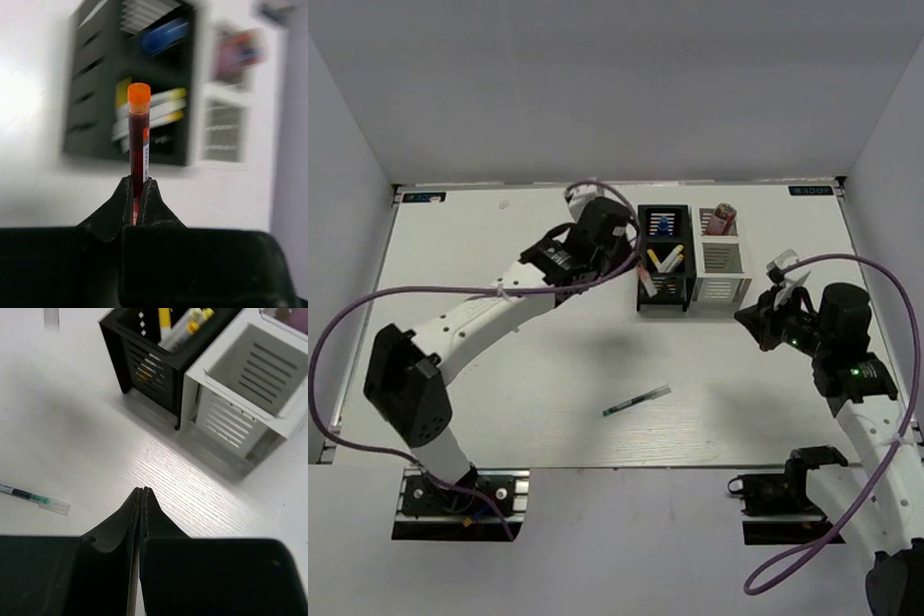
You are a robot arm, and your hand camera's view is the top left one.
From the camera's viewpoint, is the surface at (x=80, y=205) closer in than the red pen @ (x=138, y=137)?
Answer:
no
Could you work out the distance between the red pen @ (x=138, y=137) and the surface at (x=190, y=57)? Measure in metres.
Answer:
0.205 m
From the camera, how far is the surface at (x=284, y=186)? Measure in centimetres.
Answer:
64.1 cm
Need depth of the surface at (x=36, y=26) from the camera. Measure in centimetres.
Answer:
31.3 cm
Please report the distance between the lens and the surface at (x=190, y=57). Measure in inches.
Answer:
11.4 in
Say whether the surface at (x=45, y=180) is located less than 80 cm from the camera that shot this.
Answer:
yes
